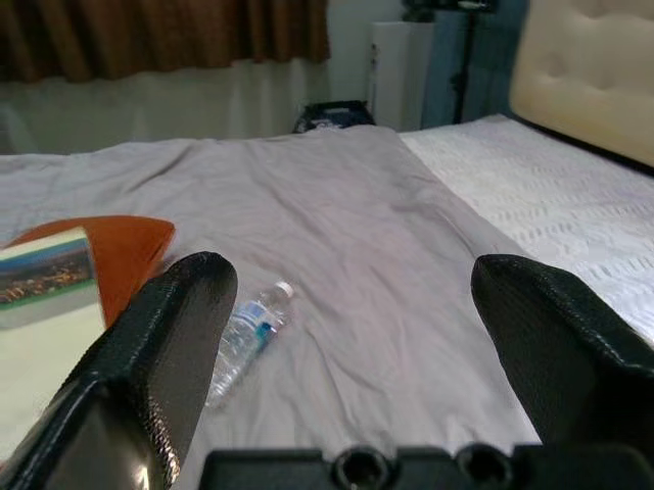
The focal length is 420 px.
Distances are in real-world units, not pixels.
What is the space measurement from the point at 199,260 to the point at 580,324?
7.5cm

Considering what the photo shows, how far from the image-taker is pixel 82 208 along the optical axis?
84.8 cm

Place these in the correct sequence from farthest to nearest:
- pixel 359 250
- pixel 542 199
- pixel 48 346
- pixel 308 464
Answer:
pixel 542 199
pixel 359 250
pixel 48 346
pixel 308 464

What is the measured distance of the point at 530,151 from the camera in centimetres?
110.1

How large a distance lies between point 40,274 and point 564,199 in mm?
932

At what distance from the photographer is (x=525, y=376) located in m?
0.08

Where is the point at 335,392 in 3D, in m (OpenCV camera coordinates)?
(0.011, 0.166, 0.462)

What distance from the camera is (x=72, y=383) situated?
0.06m

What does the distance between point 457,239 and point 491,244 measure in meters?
0.06

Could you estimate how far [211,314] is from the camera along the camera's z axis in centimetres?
8.9

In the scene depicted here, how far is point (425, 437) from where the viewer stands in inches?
16.29

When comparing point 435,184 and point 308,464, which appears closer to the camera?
point 308,464

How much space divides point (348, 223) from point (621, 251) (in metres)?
0.47

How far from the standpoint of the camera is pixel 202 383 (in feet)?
0.28

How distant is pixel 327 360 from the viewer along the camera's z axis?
50.0 centimetres

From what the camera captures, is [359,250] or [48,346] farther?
[359,250]

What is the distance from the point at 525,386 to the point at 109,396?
0.245 feet

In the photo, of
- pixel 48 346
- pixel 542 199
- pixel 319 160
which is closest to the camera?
pixel 48 346

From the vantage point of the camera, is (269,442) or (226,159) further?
(226,159)

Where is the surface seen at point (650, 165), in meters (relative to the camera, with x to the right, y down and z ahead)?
(0.733, -0.175, 0.935)

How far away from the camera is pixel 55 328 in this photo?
410 millimetres

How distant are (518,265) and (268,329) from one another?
0.47 meters

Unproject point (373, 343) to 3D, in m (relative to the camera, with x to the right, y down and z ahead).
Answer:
(0.060, 0.126, 0.521)
